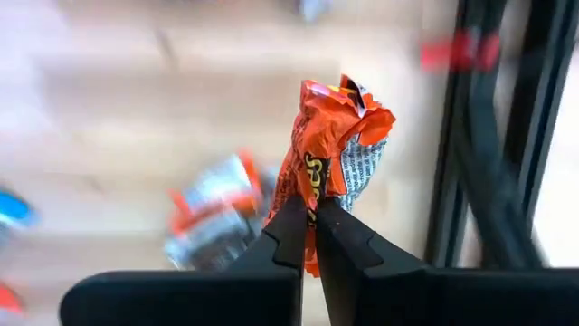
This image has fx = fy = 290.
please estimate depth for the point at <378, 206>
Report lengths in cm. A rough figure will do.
25 cm
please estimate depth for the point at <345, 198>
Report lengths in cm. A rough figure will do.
11 cm
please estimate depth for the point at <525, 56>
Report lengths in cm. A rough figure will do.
22 cm
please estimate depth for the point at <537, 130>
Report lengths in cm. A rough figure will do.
23 cm
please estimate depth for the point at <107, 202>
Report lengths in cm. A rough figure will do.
24 cm
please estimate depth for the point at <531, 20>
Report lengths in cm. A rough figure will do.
21 cm
